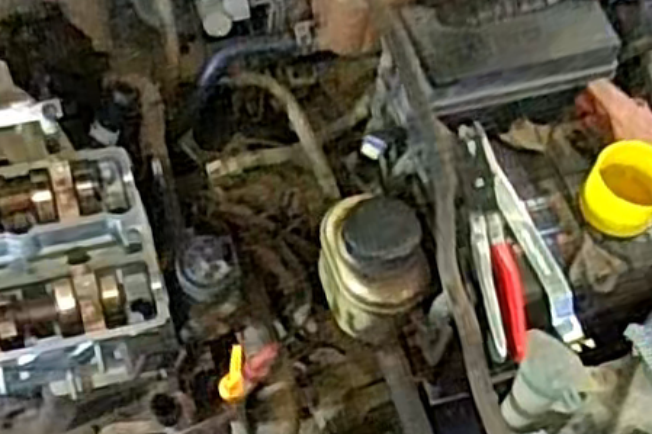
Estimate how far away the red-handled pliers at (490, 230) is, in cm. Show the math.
Edge pixels: (467, 126), (518, 363)
Real span across the line of sight ≈ 21.1 cm
Apparent span = √((518 − 467)² + (363 − 126)²) = 242 px
Focal length ≈ 920 px
Depth = focal length × real span / apparent span = 920 × 21.1 / 242 = 80.2 cm
